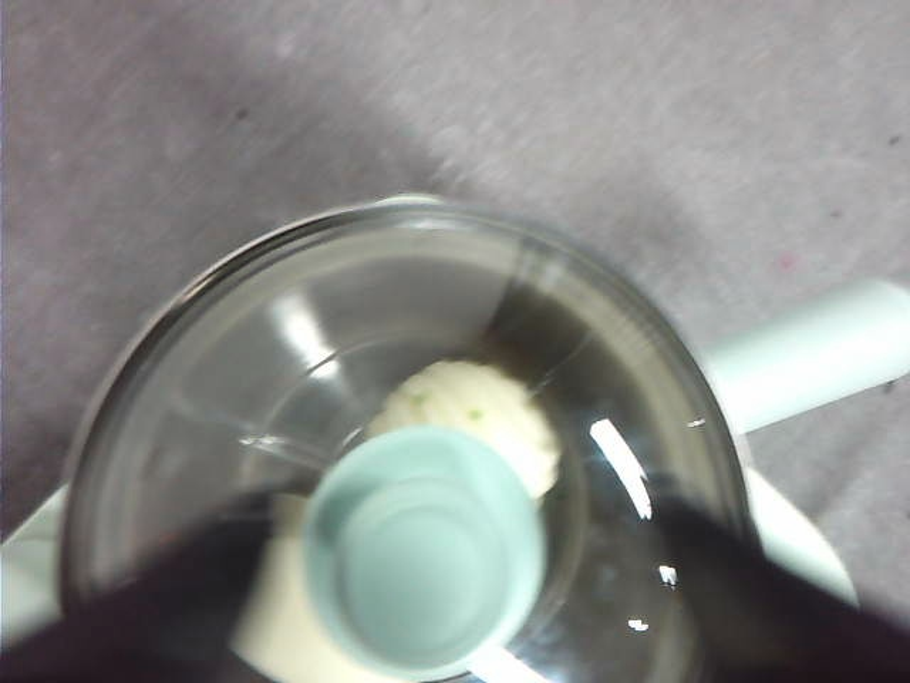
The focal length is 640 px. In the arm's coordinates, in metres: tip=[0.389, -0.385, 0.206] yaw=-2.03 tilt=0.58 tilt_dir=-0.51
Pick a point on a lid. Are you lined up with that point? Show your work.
Lid: at (371, 323)
Spot straight below the gripper: (470, 497)
Offset right in the image ~ -0.024 m
Offset up in the image ~ 0.043 m
Image right, in the arm's axes = (cos(yaw), sin(yaw)) = (cos(-2.03), sin(-2.03)) = (-0.443, -0.896)
Image up, in the arm's axes = (-sin(yaw), cos(yaw)) = (0.896, -0.443)
Move = offset right * image right + offset up * image up = -0.024 * (-0.443, -0.896) + 0.043 * (0.896, -0.443) = (0.049, 0.002) m
Goal = tip + move = (0.389, -0.385) + (0.049, 0.002) = (0.438, -0.383) m
Length of the move = sqrt(0.049**2 + 0.002**2) = 0.049 m
Lined up (within 0.02 m)? 0.049 >= 0.02, so no
